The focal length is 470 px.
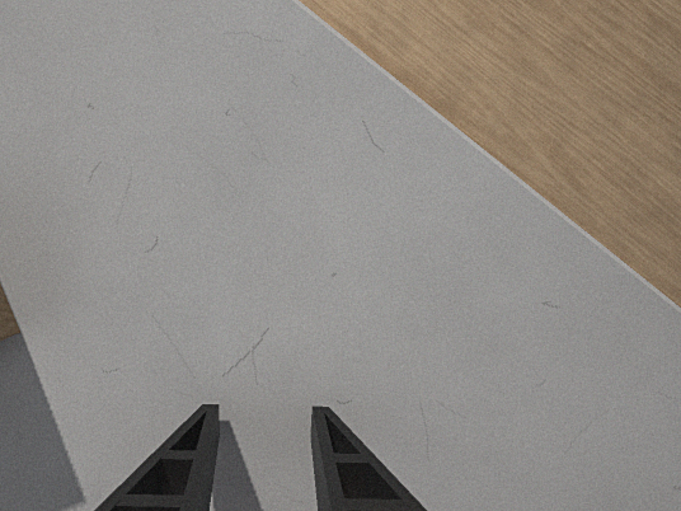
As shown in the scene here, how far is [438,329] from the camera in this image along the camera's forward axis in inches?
4.86

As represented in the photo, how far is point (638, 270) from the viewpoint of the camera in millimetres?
1154

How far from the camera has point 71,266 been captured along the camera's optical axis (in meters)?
0.110

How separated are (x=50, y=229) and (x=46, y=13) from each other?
56mm

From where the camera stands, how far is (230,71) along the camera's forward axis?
118 mm

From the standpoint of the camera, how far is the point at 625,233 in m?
1.153

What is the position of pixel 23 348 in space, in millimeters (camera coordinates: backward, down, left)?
(-108, 24, 82)

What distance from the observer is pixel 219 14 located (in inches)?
4.64

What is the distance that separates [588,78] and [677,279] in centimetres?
48.7

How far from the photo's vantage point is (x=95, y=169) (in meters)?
0.112

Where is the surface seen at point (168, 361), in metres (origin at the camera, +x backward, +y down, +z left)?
(-0.113, 0.027, 0.045)

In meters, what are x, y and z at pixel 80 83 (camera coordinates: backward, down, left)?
(-0.112, -0.044, 0.067)

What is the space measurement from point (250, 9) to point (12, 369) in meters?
0.111

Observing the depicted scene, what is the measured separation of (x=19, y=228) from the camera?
0.357 feet

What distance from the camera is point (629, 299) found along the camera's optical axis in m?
0.130

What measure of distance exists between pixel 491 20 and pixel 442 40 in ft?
0.376
